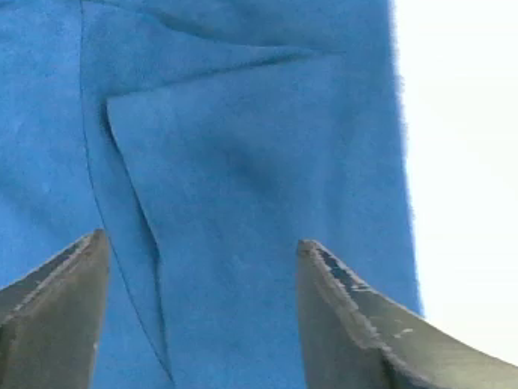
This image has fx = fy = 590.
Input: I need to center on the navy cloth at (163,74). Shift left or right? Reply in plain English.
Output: In the photo, the navy cloth is found to the left of the gripper.
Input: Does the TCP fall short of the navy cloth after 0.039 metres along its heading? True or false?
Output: true
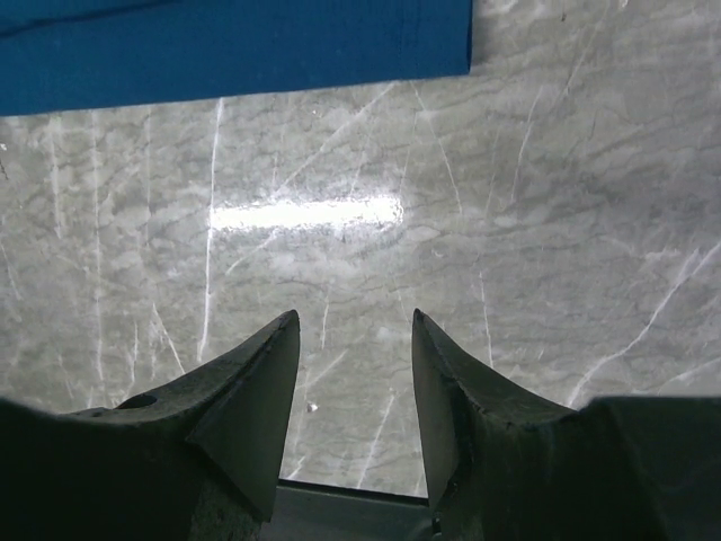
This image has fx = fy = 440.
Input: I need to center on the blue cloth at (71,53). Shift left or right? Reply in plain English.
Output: In the photo, the blue cloth is found to the left of the gripper.
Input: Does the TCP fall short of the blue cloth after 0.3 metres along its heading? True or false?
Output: false
